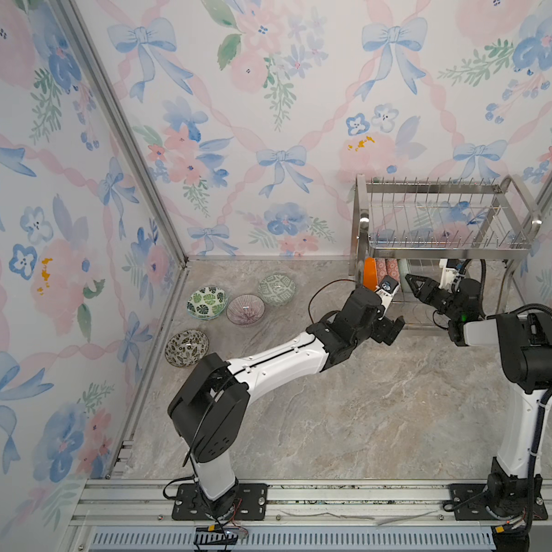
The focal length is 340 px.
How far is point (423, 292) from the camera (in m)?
0.946
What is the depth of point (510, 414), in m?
0.644
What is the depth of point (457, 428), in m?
0.866
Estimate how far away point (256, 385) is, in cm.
48.7
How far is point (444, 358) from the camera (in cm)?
98.4
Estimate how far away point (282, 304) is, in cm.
105.5
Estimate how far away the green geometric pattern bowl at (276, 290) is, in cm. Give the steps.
Endpoints: (263, 277), (288, 302)
Actual size ≈ 11.4 cm
Apparent size = √((288 - 263)² + (302 - 277)²) = 35 px
Depth = focal length × actual size / apparent size = 340 × 11.4 / 35 = 110.7 cm
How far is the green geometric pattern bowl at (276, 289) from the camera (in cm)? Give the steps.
Endpoints: (264, 301), (288, 277)
Actual size ≈ 10.8 cm
Apparent size = √((288 - 264)² + (301 - 277)²) = 34 px
Depth = focal length × actual size / apparent size = 340 × 10.8 / 34 = 108.0 cm
